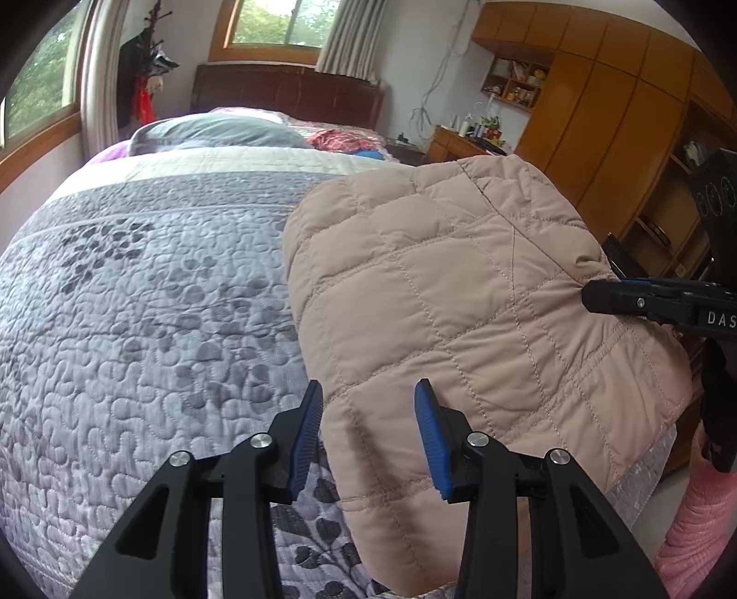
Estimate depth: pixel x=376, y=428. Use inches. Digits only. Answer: 4.9
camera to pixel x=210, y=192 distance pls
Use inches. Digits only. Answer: 15.1
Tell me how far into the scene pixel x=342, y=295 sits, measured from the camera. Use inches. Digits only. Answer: 6.3
